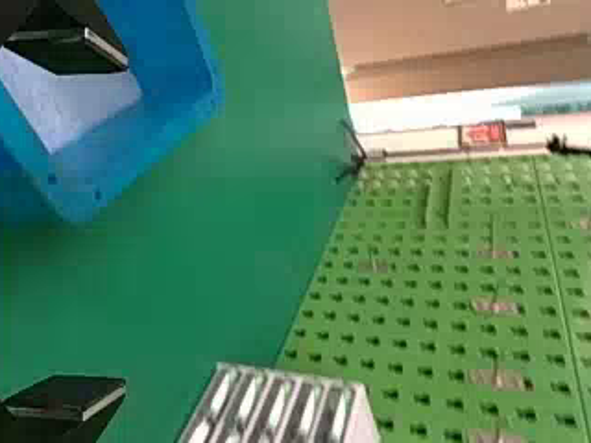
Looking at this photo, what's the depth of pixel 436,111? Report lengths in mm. Around 2465 millimetres.
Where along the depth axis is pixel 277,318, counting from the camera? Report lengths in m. Around 0.767 metres.
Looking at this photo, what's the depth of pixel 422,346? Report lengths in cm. Around 69.2 centimetres.
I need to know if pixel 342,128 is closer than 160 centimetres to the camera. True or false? True.
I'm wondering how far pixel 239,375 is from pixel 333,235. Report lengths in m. Around 0.522 metres.
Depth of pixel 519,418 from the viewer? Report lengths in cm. Around 55.0 centimetres.
